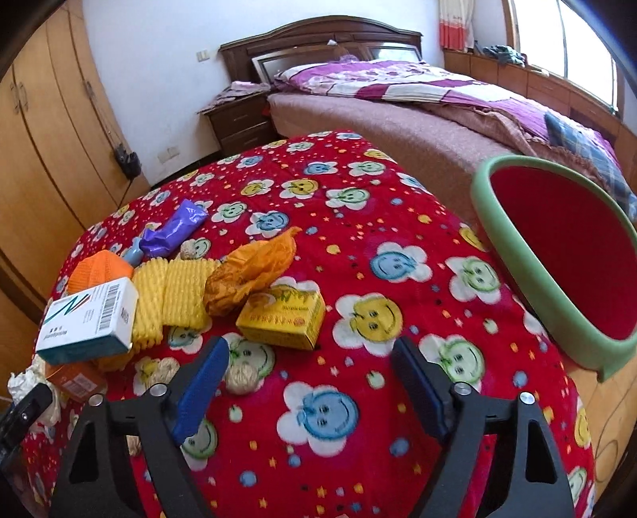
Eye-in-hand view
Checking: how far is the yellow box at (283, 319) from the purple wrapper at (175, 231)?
A straight line from the yellow box at (283, 319) to the purple wrapper at (175, 231) would be 15.7cm long.
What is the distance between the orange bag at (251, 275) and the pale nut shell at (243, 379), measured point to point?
The pale nut shell at (243, 379) lies at a distance from the orange bag at (251, 275) of about 5.5cm.
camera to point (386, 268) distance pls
Looking through the camera, point (386, 268) is about 14.8cm away.
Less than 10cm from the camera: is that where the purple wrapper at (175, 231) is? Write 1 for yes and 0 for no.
0
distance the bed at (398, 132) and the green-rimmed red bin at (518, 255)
The bed at (398, 132) and the green-rimmed red bin at (518, 255) are 67.0cm apart.
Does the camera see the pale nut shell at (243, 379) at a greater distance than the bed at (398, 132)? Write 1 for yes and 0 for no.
0
